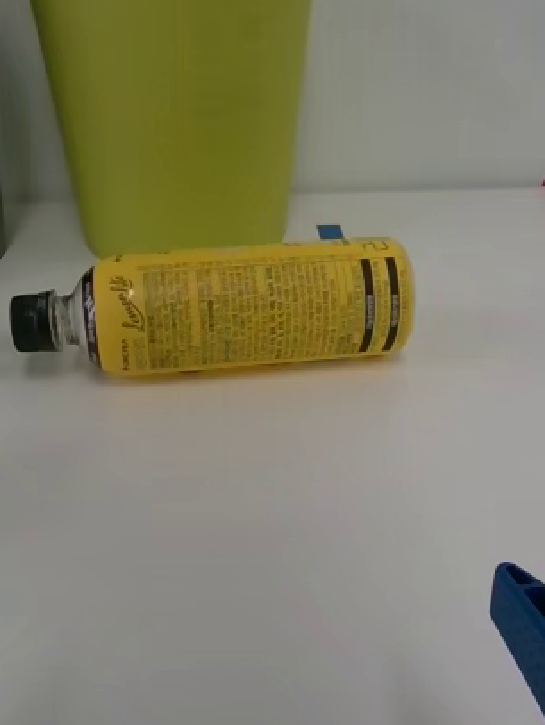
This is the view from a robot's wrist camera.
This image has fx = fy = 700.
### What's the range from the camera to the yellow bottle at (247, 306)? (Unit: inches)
The range from the camera to the yellow bottle at (247, 306) is 13.7 in.

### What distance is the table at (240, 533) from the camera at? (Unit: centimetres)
The depth of the table at (240, 533) is 28.1 cm.

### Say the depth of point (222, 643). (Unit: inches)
Point (222, 643) lies at roughly 9.3 in from the camera.

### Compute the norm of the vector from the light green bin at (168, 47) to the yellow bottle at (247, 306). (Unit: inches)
Straight-line distance, the light green bin at (168, 47) to the yellow bottle at (247, 306): 6.9 in.

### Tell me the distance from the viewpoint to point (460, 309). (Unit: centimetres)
From the lens, point (460, 309) is about 45.2 cm away.

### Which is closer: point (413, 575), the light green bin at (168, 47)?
Depth-wise, of point (413, 575) and the light green bin at (168, 47), the nearer is point (413, 575).

